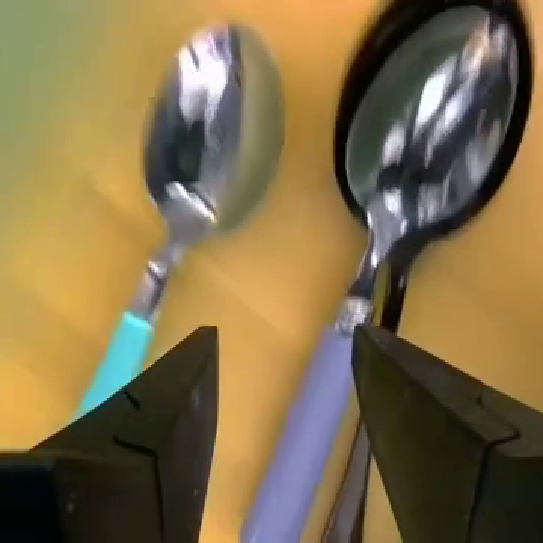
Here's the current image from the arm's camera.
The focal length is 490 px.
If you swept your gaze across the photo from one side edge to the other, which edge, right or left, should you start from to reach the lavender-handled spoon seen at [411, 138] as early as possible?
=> Right
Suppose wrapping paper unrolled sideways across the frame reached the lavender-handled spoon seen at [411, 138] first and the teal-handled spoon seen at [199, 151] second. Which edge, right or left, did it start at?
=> Right
